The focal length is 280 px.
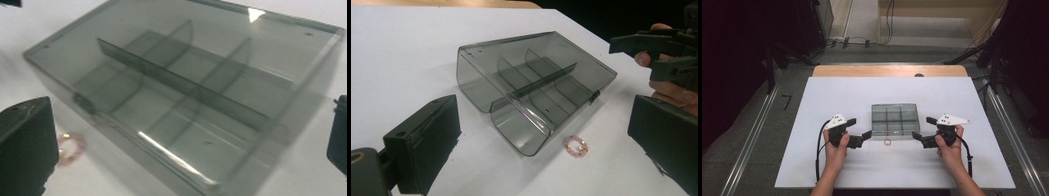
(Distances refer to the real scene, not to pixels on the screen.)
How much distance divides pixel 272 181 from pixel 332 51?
7.8cm

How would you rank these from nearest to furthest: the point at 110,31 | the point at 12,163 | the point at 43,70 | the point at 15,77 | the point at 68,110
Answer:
the point at 12,163
the point at 43,70
the point at 68,110
the point at 110,31
the point at 15,77

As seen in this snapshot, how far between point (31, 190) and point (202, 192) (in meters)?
0.06

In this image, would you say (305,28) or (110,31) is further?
(110,31)

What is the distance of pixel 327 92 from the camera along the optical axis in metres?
0.19

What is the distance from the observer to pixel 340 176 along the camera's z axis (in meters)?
0.15

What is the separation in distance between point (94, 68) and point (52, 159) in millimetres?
185

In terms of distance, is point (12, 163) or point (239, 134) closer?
point (12, 163)

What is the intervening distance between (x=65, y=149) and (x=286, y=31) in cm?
17.1

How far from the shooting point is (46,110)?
0.08m

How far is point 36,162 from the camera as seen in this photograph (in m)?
0.07

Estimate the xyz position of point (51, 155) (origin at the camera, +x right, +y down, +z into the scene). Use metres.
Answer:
(-0.036, 0.017, 0.082)

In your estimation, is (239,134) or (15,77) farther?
(15,77)

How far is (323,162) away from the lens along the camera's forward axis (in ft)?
0.51

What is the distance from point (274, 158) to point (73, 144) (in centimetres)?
13.7

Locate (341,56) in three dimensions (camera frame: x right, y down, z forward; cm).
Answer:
(12.7, -3.1, 21.1)

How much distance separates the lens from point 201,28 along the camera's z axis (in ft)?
0.78

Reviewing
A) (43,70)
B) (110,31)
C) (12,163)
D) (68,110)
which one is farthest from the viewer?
(110,31)

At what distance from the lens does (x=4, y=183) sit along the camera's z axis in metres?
0.06

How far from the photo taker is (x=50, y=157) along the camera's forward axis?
0.08 m

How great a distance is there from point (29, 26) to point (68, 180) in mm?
256

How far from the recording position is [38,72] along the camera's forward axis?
20.4cm

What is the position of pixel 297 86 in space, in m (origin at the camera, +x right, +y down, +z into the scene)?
(0.061, -0.006, 0.137)
